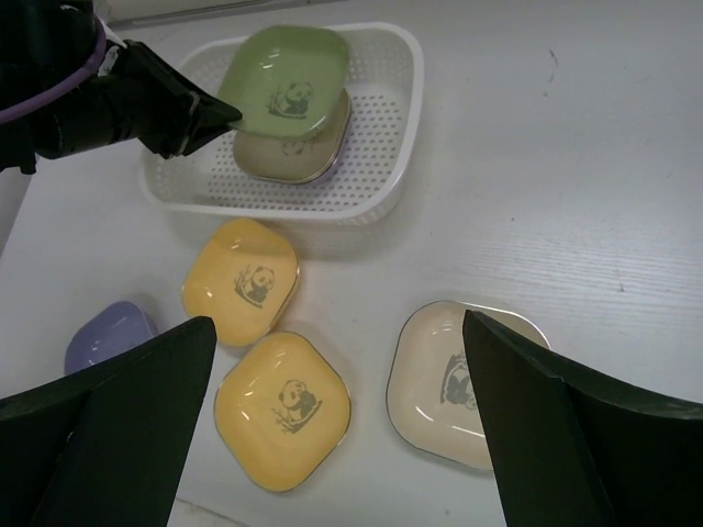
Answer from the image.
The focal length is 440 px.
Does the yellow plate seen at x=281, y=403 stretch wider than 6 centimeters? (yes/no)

Yes

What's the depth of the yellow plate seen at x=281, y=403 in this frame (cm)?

48.5 centimeters

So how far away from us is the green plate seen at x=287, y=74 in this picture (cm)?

51.2 centimeters

